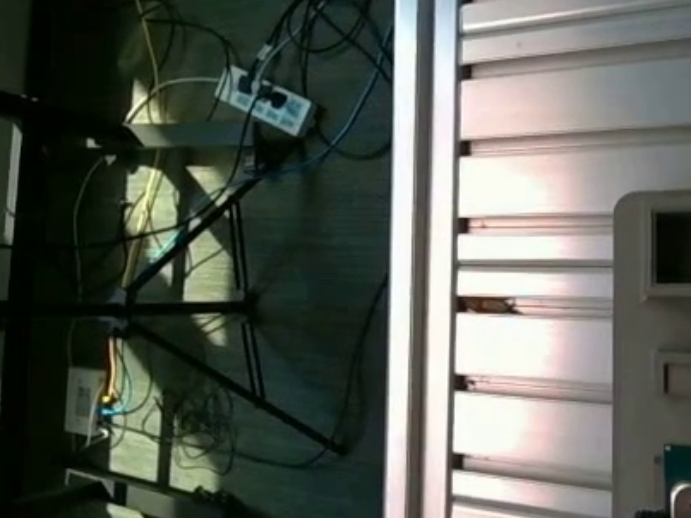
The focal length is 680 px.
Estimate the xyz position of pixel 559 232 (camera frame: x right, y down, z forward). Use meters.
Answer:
(0.105, -0.013, 0.330)

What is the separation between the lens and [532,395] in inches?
13.11

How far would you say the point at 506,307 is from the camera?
344mm

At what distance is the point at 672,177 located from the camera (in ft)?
1.02

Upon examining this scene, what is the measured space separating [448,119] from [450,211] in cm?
5.0

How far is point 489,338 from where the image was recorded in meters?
0.34

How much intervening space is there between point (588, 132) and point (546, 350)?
0.11 m

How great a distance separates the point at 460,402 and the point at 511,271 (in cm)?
7.3

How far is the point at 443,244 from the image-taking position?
0.36 m

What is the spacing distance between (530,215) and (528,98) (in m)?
0.06

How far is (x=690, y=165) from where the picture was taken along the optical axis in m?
0.31

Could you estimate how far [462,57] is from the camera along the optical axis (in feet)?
1.20

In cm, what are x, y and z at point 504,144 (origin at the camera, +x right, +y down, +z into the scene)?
(8.3, -5.9, 35.1)

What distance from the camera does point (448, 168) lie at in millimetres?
363

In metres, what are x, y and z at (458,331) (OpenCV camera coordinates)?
(0.059, 0.038, 0.355)

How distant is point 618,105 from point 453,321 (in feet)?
0.44

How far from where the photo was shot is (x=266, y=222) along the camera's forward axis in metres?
1.36

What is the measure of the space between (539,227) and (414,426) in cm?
12.5
